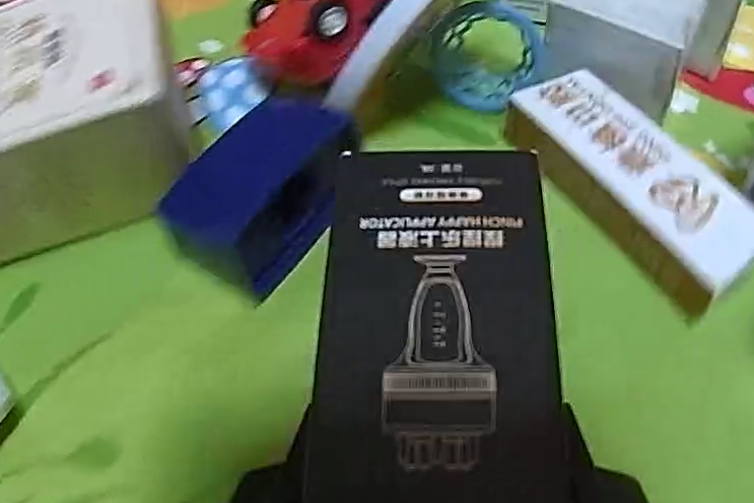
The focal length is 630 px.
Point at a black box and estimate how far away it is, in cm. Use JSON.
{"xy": [434, 459], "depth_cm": 8.3}
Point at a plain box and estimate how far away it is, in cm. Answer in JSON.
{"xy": [28, 129], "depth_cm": 11.6}
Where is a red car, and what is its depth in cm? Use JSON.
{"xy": [305, 33], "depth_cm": 16.8}
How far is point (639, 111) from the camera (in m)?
0.180
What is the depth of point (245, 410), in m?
0.129
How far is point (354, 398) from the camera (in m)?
0.089
